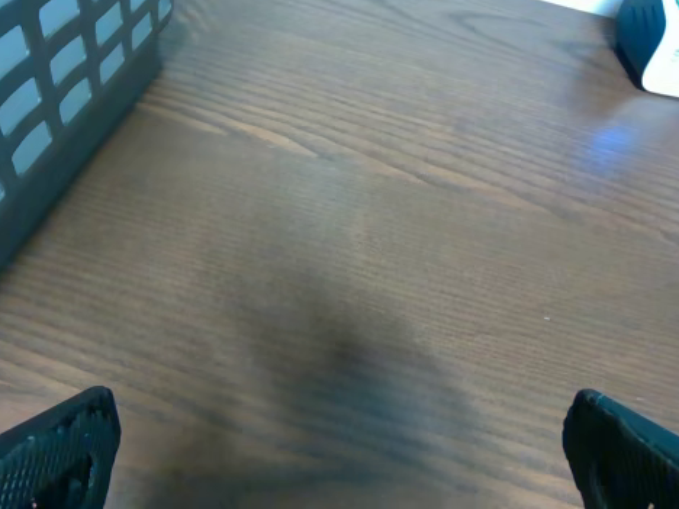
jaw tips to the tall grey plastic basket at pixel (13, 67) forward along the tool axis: 11.3 cm
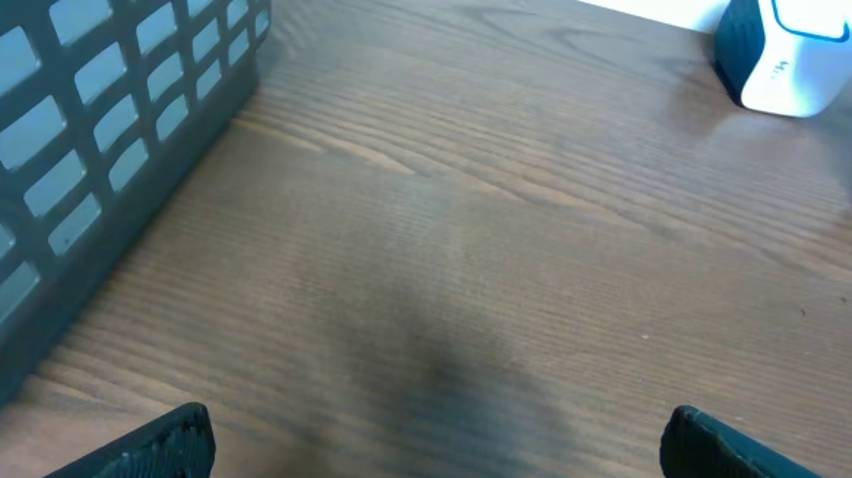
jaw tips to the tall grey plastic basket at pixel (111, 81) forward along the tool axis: 11.3 cm
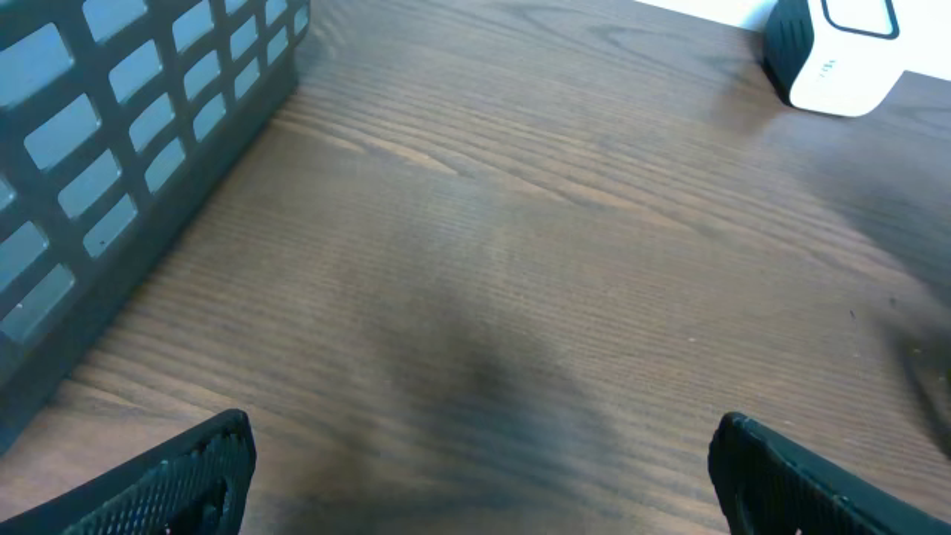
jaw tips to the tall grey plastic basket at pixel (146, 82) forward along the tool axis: 11.3 cm
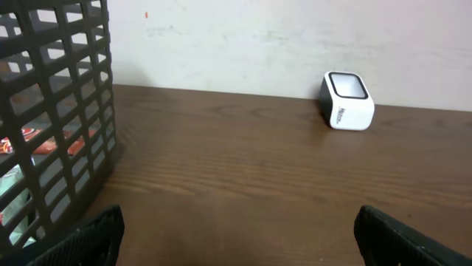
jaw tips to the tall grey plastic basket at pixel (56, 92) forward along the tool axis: 11.6 cm
